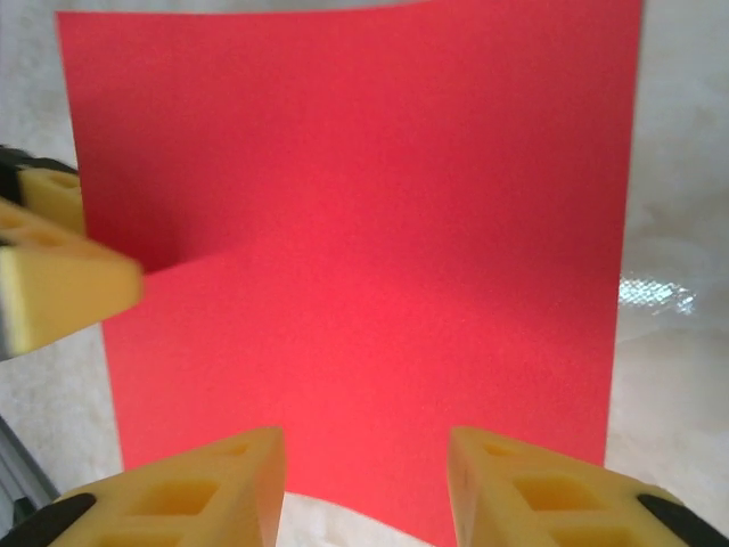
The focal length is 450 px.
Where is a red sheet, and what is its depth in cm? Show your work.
Location: (368, 202)
Opposite edges: (154, 272), (617, 272)
Apparent size = 617 - 154 = 463 px
Actual size ≈ 16.4 cm
Depth = focal length · actual size / apparent size = 450 · 16.4 / 463 = 15.9 cm
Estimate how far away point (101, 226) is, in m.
0.16
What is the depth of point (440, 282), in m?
0.15
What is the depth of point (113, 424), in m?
0.32
